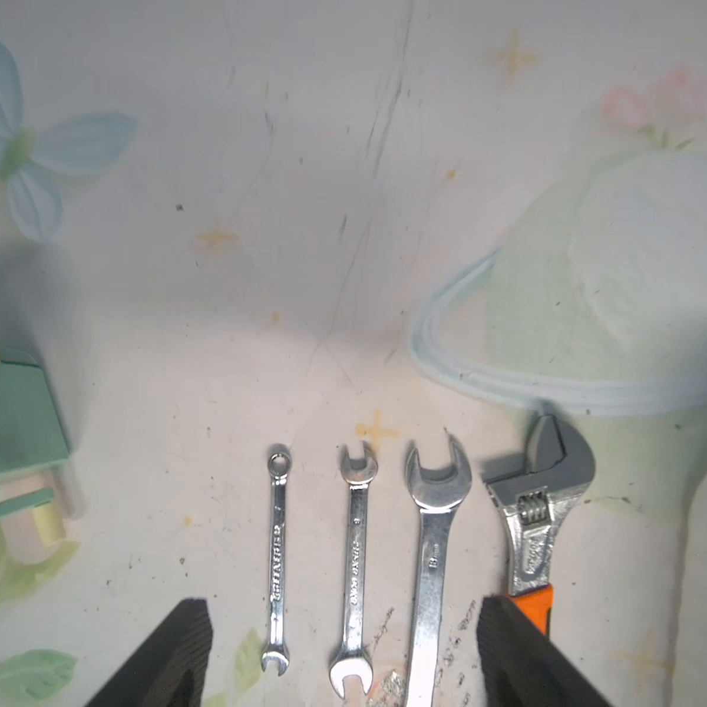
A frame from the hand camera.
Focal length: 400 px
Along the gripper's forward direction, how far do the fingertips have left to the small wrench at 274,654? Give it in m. 0.066 metres
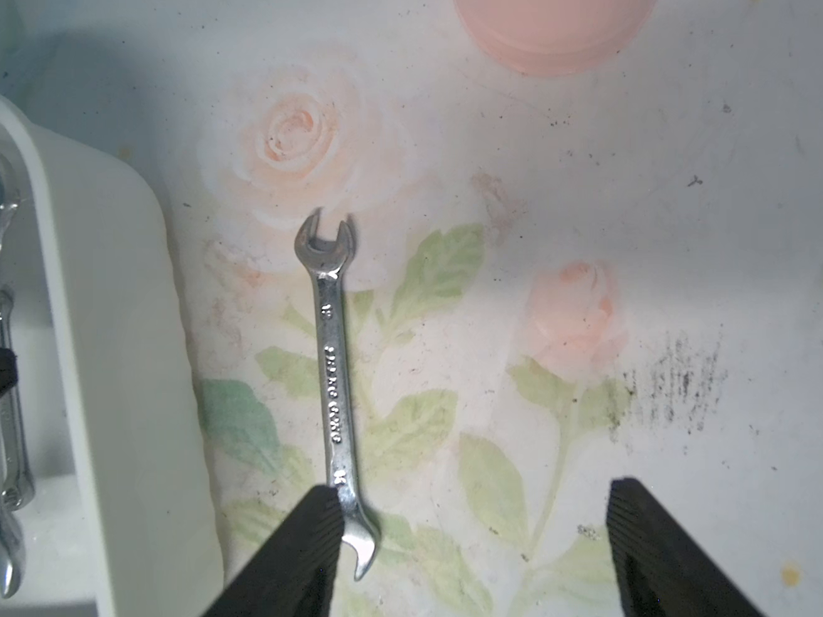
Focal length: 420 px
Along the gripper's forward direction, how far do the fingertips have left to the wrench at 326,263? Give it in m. 0.107 metres
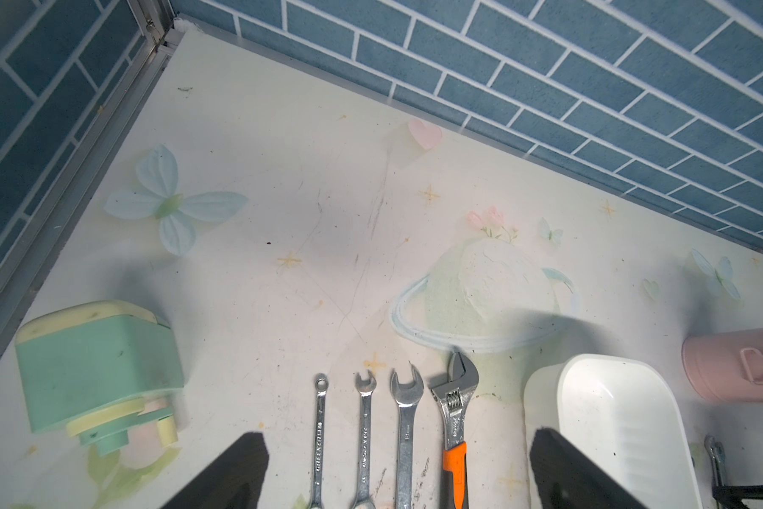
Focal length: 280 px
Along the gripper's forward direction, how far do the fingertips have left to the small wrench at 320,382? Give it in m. 0.139 metres
